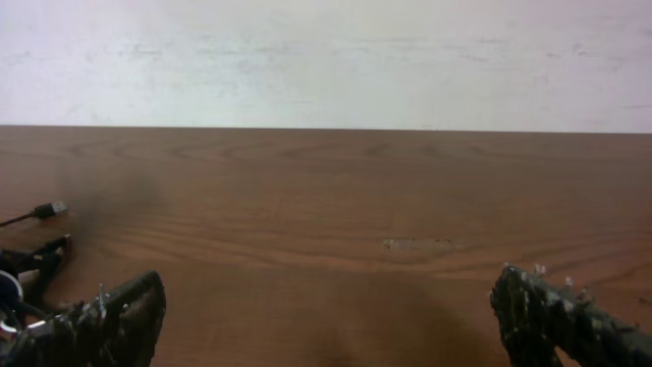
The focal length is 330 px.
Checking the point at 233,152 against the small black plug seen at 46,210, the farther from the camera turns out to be the point at 233,152.
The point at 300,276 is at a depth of 314 millimetres.
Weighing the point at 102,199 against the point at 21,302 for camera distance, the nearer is the point at 21,302.
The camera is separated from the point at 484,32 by 504 millimetres.
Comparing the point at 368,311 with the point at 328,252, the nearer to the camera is the point at 368,311.
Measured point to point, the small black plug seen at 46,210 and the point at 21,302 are 177 millimetres apart.
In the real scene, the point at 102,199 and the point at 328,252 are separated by 321 millimetres, point to point.
